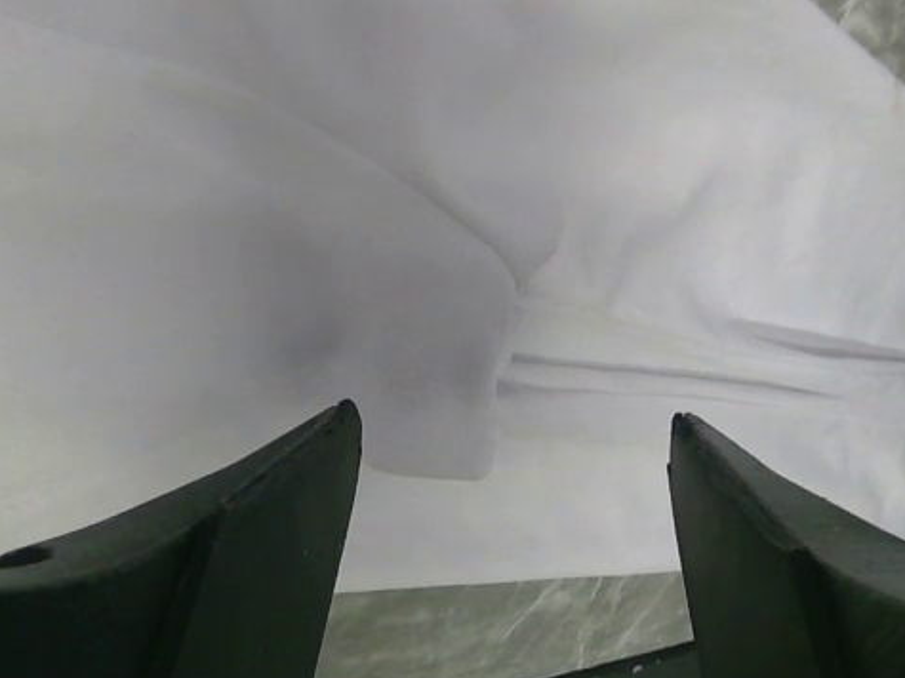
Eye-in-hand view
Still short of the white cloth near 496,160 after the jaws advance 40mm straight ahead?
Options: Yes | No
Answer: Yes
